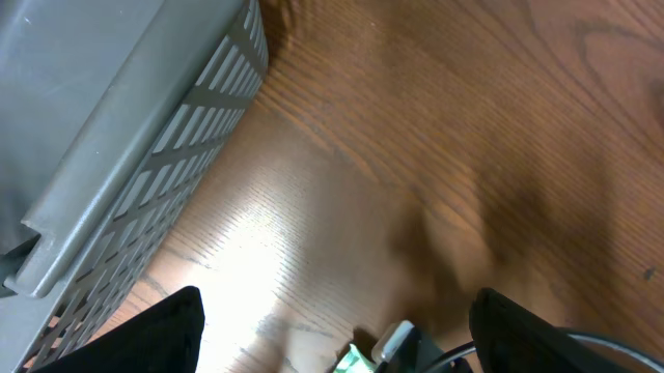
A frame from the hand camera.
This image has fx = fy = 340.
The real-world distance between the point at (402,158) and the point at (508,194) is approximately 131 mm.
Looking through the camera, the point at (398,325) is about 301 mm away.
The image puts the point at (482,146) at a depth of 373 mm.
In this image, the depth of the point at (294,139) is roughly 368 mm.
